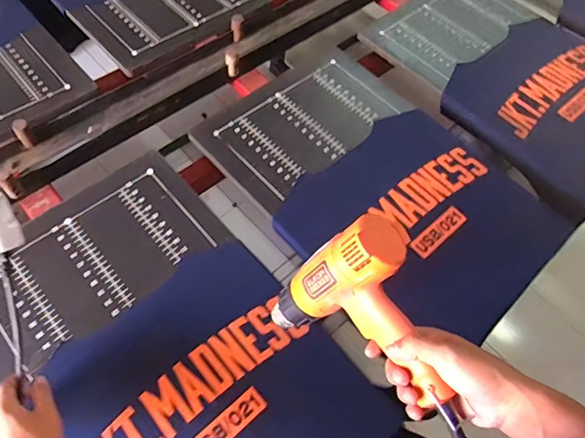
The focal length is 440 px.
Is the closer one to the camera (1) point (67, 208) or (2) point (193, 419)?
(2) point (193, 419)

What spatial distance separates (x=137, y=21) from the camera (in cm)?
99.4

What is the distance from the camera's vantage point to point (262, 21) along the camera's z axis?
3.390ft

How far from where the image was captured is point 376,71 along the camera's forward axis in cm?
100.0

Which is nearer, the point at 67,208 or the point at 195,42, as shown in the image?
the point at 67,208

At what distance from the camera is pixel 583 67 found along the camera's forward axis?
107.3 centimetres

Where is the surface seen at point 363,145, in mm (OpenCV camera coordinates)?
(135, -141, 861)

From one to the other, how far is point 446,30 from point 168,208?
31.86 inches

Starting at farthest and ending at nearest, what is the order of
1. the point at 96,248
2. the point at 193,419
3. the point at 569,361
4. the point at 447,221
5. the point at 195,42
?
the point at 569,361, the point at 195,42, the point at 447,221, the point at 96,248, the point at 193,419

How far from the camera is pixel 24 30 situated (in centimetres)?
96.1

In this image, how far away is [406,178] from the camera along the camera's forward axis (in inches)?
33.32

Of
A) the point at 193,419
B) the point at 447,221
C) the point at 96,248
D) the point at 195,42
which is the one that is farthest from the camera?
the point at 195,42

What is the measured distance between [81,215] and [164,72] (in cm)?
36.6

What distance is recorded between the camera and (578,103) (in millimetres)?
1014

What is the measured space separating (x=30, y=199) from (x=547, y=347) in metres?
2.07

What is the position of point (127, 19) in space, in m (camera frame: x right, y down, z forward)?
(-0.382, -0.461, 0.998)

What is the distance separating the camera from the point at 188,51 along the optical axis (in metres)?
0.97

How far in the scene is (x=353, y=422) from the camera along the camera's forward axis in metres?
0.62

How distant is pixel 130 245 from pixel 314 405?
14.81 inches

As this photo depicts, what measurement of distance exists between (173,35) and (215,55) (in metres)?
0.13

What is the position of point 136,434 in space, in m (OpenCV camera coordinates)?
(-0.207, 0.286, 0.573)

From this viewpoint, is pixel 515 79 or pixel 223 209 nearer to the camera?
pixel 223 209

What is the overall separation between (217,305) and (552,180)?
0.71 m
